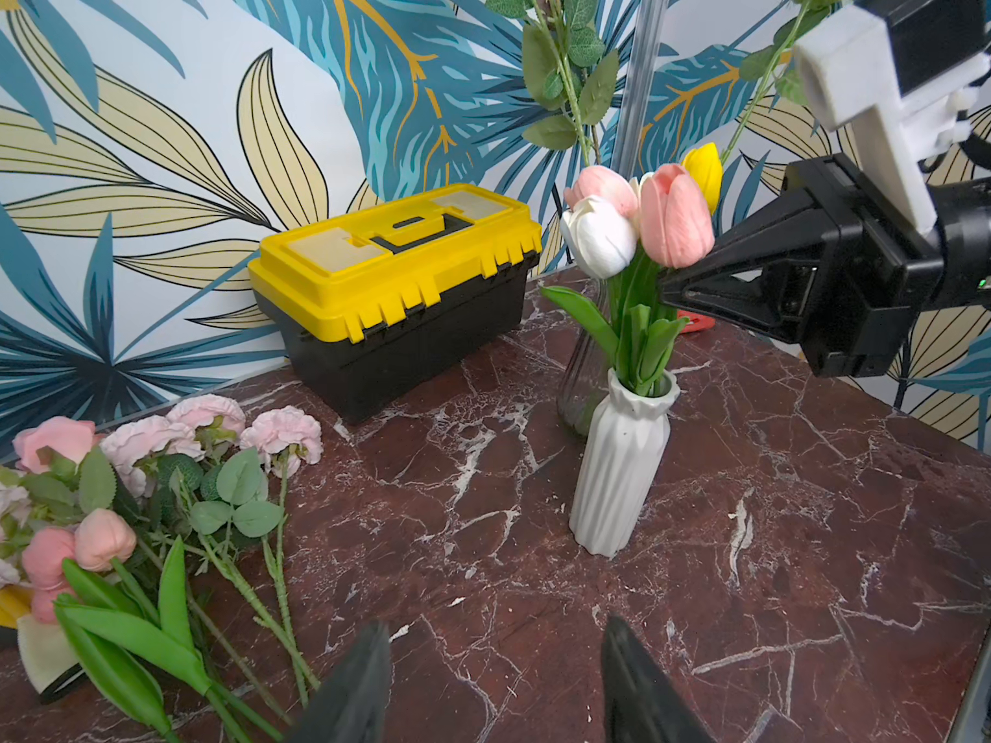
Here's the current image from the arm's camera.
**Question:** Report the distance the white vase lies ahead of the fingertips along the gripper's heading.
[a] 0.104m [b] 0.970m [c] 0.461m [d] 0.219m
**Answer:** [d] 0.219m

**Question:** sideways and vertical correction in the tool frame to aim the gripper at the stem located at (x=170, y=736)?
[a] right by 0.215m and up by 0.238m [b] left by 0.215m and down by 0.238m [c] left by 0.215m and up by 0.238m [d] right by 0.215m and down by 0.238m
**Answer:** [b] left by 0.215m and down by 0.238m

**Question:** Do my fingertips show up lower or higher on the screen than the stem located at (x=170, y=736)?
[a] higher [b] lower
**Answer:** [a] higher

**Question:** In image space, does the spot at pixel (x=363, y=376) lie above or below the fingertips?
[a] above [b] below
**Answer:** [a] above

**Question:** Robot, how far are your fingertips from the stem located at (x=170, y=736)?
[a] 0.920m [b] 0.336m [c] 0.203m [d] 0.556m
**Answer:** [b] 0.336m

